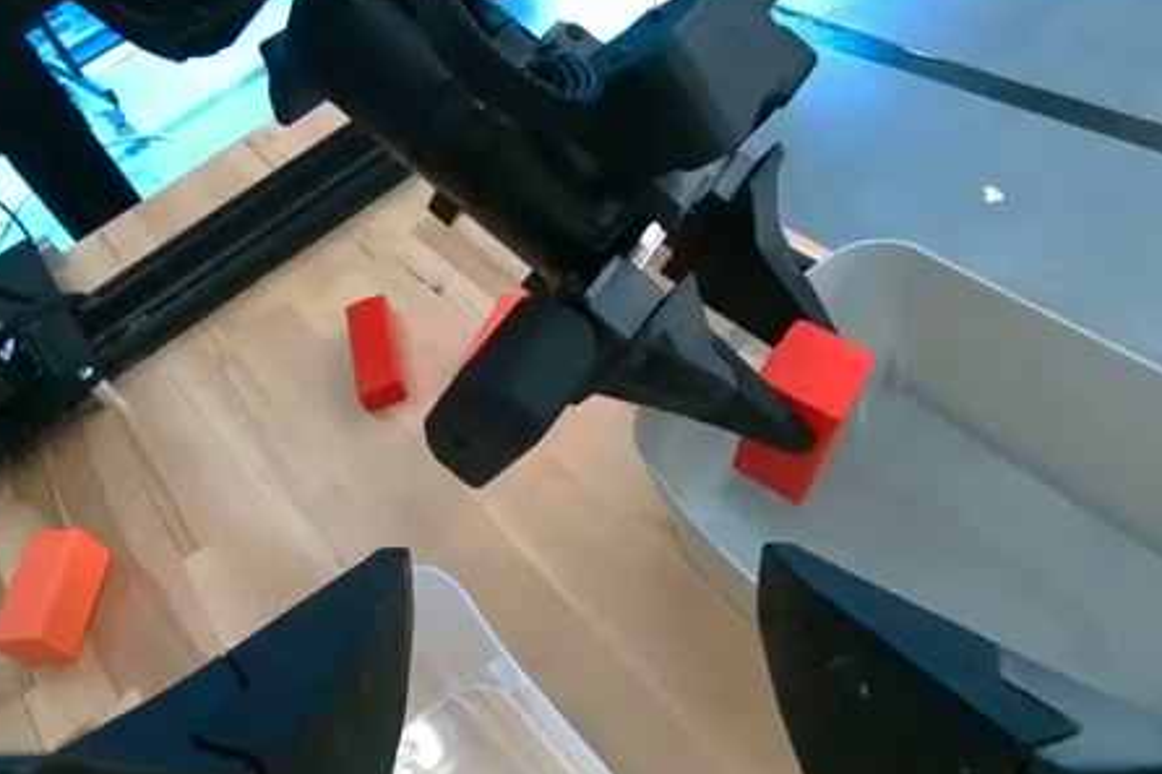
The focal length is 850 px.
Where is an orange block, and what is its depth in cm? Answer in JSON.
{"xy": [50, 600], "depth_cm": 40.5}
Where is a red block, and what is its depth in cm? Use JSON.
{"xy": [376, 345], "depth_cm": 47.2}
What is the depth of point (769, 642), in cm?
10.2
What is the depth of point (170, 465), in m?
0.481
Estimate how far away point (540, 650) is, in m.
0.355
